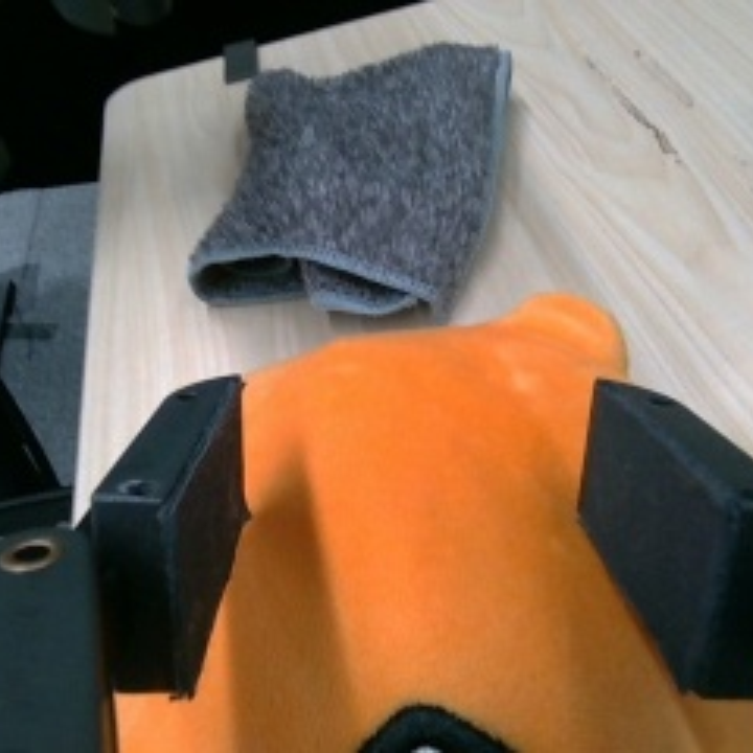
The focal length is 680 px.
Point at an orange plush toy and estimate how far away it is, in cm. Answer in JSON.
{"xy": [421, 660], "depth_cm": 7.2}
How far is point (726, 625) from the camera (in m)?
0.069
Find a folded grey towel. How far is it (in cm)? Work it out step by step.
Position in the image: (374, 174)
Opposite edges: (245, 165), (498, 186)
Span in the image = √((498 − 245)² + (186 − 165)²) = 254 px
Real span ≈ 10.3 cm
Distance from the camera = focal length × real span / span in the image = 680 × 10.3 / 254 = 27.6 cm
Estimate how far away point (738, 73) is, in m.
0.323
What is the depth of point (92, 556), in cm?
6.5
